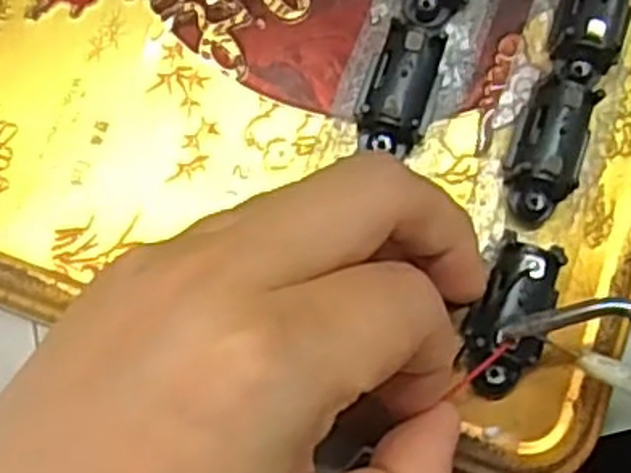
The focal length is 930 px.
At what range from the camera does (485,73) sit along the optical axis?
22.9cm

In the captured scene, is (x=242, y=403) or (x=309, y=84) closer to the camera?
(x=242, y=403)

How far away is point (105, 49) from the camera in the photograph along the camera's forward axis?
231mm

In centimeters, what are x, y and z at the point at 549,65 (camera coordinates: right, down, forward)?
(5.9, -4.3, 22.8)

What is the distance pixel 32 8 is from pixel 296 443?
13.9cm

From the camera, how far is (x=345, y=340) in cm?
15.4

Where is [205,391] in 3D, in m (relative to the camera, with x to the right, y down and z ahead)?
(-0.017, 0.024, 0.147)

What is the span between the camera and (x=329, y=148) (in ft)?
0.743

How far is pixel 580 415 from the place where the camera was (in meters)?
0.216

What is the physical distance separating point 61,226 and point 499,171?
106mm

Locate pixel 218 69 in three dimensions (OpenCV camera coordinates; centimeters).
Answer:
(-2.4, -4.2, 23.1)

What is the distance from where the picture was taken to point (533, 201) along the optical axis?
217 millimetres

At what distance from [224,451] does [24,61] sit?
0.417 feet

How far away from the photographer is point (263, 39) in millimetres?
231

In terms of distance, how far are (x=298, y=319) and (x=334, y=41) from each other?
10.1cm

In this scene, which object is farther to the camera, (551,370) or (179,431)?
(551,370)

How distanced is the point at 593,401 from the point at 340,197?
9.1cm

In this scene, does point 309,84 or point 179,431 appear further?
point 309,84

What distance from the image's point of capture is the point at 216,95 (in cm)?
22.9

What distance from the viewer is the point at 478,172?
0.225 metres
